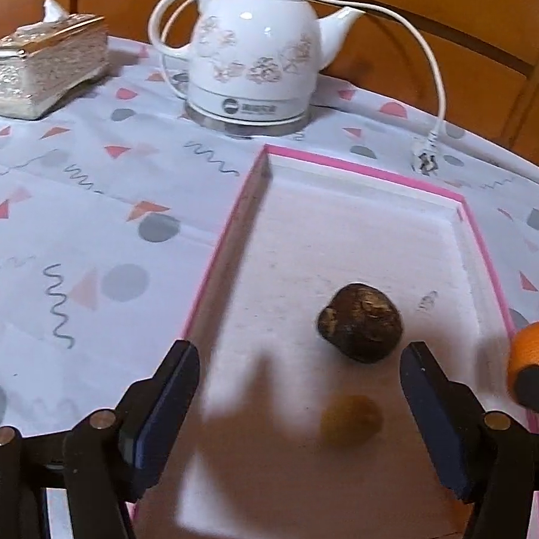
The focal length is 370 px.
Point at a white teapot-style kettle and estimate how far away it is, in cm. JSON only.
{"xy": [256, 54], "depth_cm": 32.0}
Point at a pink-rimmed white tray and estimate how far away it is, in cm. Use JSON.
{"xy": [253, 504], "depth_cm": 13.4}
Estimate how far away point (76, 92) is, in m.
0.401
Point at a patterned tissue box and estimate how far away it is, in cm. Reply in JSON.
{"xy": [27, 70], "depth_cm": 30.0}
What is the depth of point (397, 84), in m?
0.461
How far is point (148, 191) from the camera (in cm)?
28.0
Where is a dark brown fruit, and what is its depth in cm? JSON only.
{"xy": [359, 323], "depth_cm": 19.1}
